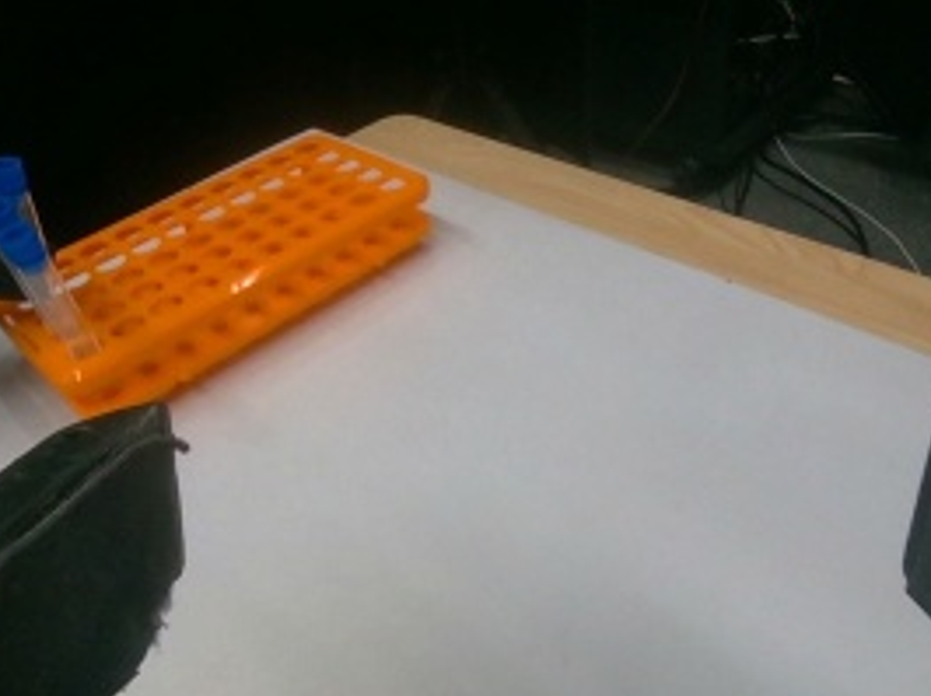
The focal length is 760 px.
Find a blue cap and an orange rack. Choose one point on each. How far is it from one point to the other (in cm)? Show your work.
Blue cap: pixel (5, 173), depth ≈ 34.2 cm
Orange rack: pixel (190, 278), depth ≈ 41.3 cm
Offset in the image plane ≈ 7.0 cm
Depth offset = 41.3 - 34.2 = 7.1 cm
Total distance = √(offset in the image plane² + depth offset²) = √(7.0² + 7.1²) = 10.0 cm
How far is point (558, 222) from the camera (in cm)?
50.5
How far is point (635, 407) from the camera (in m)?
0.372
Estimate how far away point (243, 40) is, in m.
1.189
